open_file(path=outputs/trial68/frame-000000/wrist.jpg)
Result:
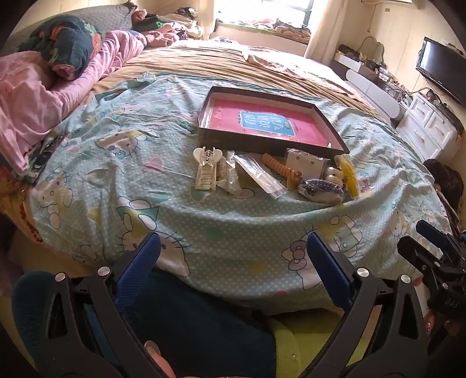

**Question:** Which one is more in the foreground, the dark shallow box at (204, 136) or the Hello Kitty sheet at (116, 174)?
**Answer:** Hello Kitty sheet

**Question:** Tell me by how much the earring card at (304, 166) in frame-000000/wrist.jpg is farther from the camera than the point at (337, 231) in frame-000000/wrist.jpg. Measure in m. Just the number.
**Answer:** 0.054

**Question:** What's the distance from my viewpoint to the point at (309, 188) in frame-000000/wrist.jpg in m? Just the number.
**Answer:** 0.251

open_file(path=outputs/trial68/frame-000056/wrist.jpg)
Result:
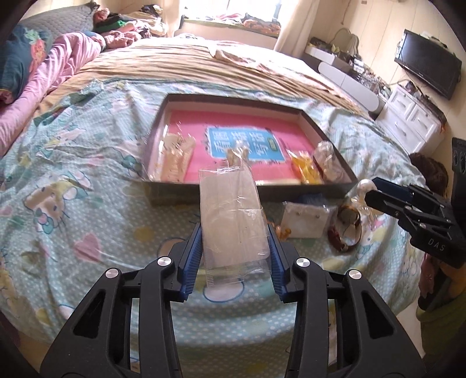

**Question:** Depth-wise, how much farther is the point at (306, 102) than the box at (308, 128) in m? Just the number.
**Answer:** 0.130

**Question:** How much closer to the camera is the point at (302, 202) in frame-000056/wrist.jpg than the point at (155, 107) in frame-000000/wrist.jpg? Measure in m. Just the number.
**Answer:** 0.180

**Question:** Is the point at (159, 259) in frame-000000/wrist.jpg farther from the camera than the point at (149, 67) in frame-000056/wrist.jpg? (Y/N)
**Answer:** N

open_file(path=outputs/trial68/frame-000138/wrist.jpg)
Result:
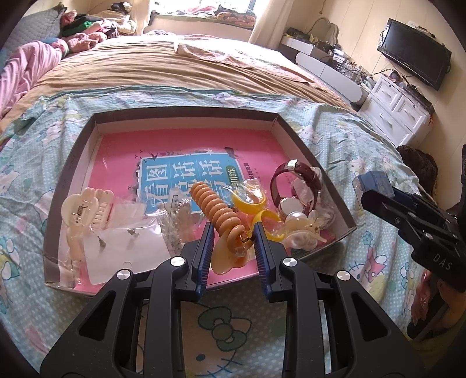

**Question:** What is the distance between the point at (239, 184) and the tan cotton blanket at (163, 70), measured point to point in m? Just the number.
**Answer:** 0.450

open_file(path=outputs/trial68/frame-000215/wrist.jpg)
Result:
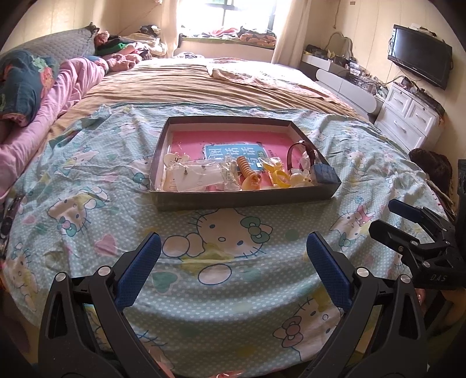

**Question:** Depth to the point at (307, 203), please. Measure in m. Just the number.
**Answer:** 0.277

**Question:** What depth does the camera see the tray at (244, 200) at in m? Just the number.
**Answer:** 0.245

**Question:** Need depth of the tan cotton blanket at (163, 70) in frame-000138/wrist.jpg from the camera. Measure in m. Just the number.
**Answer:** 0.416

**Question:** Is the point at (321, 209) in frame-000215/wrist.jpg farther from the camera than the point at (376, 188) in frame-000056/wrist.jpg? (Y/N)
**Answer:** Y

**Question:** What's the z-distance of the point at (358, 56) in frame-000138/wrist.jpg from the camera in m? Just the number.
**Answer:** 1.236

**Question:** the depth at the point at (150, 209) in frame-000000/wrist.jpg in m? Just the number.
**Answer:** 0.215

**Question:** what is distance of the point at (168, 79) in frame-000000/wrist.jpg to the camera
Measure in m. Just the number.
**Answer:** 0.526

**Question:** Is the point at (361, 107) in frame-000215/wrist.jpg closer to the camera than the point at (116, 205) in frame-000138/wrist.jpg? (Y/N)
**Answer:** N

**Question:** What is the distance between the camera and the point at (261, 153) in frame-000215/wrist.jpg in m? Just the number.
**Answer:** 0.352

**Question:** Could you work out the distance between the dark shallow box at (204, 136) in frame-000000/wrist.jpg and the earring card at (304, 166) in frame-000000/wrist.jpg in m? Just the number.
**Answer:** 0.174

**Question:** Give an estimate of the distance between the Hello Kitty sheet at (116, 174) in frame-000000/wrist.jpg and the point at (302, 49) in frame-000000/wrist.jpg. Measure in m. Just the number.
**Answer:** 3.090

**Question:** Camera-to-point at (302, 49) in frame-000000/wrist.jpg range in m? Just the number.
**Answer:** 2.067

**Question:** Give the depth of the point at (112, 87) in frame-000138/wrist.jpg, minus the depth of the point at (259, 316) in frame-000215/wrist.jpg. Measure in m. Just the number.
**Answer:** 0.168

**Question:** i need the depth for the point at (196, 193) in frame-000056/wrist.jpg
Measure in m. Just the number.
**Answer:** 0.181

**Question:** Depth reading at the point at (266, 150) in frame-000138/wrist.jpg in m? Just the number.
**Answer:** 0.267

